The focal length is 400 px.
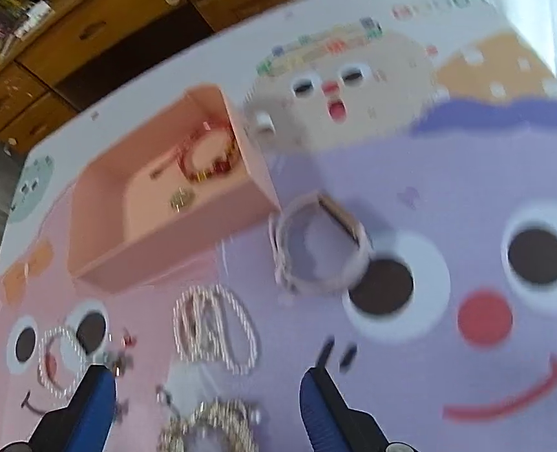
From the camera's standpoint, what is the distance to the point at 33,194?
0.484 metres

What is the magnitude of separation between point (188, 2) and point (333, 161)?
754 mm

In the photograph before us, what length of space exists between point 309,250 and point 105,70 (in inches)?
46.42

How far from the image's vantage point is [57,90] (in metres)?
0.988

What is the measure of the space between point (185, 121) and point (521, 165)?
28.0cm

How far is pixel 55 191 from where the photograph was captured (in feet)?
1.489

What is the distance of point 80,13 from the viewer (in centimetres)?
78.6

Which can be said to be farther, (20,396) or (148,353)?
(20,396)

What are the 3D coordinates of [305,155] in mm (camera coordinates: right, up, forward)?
(22, 54, 303)

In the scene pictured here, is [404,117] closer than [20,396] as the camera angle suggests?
Yes

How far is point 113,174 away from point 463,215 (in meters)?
0.317

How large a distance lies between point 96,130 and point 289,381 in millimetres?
414

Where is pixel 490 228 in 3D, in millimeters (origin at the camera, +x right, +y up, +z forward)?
(131, 3, 219)

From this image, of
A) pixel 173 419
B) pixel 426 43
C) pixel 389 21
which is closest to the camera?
pixel 173 419

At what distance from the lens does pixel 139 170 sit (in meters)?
0.378

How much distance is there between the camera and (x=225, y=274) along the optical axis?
0.924ft

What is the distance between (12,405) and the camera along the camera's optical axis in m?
0.315

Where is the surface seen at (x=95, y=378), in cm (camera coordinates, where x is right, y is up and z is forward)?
(-4.8, -4.0, 9.1)

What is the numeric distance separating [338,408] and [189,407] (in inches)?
7.36

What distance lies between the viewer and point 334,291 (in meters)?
0.242

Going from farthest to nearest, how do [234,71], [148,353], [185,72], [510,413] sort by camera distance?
[185,72], [234,71], [148,353], [510,413]

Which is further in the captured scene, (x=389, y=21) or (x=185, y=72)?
(x=185, y=72)

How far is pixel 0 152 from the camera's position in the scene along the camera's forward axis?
118.2 centimetres
